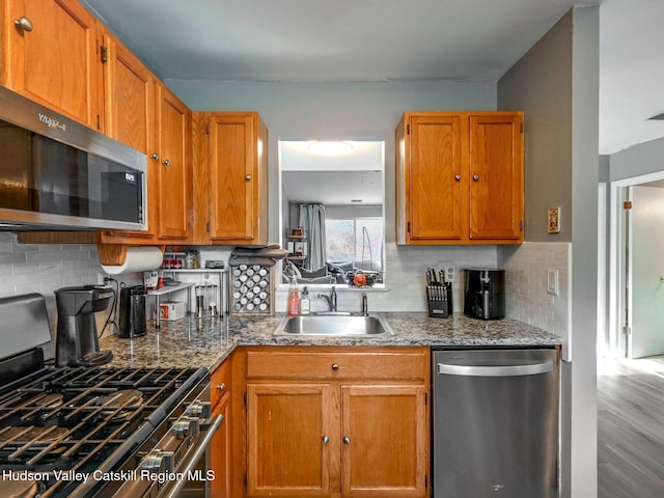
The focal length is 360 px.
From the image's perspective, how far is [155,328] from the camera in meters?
2.10

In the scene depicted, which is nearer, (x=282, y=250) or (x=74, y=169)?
(x=74, y=169)

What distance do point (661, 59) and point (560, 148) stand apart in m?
1.23

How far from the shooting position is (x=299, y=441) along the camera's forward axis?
184 centimetres

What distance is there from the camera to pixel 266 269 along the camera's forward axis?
8.00 feet

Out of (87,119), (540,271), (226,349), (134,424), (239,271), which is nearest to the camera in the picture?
(134,424)

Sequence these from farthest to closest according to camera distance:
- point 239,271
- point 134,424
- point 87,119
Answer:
point 239,271 > point 87,119 > point 134,424

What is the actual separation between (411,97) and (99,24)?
186 centimetres

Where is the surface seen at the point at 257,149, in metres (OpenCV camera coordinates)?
(-0.46, -0.61, 2.21)

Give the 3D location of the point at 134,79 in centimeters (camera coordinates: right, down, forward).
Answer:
(-89, -76, 161)

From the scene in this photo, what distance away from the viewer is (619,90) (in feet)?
8.93

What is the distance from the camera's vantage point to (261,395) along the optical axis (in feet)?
6.06

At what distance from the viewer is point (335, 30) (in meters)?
1.93

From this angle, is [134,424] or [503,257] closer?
[134,424]

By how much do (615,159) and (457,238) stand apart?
3.45 metres

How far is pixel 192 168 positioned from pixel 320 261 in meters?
1.37

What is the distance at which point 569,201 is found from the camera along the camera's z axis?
178 centimetres

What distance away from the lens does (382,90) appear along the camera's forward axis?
8.28 ft

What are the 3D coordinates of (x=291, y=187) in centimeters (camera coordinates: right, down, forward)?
(-34, -51, 297)

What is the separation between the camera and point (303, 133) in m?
2.54

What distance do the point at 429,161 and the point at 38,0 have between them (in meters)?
1.87

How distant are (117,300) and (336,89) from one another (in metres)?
1.95

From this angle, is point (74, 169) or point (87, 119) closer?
point (74, 169)
